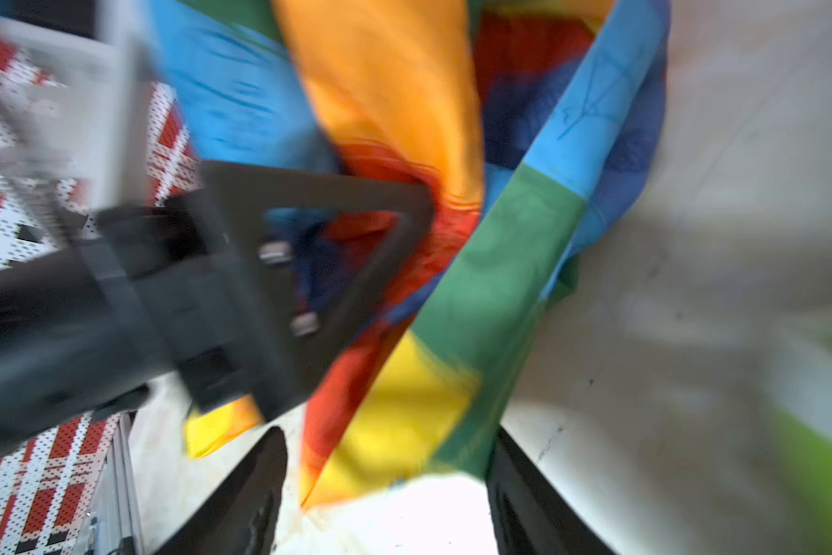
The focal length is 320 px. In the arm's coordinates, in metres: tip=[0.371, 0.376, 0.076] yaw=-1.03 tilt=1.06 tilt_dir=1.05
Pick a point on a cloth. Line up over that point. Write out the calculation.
Cloth: at (405, 65)
Going straight down, the gripper lands at: (477, 434)
Error right in the picture ~ 0.033 m, ignoring height (the point only appears left of the landing spot because of the viewpoint)
Error up in the picture ~ 0.097 m
Picture right, in the arm's axes = (cos(yaw), sin(yaw)) = (cos(-1.03), sin(-1.03)) = (0.515, -0.857)
Picture up, in the arm's axes = (-sin(yaw), cos(yaw)) = (0.857, 0.515)
Move = error right * picture right + error up * picture up = 0.033 * (0.515, -0.857) + 0.097 * (0.857, 0.515) = (0.100, 0.022) m
New position = tip + move = (0.371, 0.376) + (0.100, 0.022) = (0.471, 0.398) m
Distance to move = sqrt(0.100**2 + 0.022**2) = 0.102 m
Already lined up (within 0.02 m)? 0.102 >= 0.02, so no
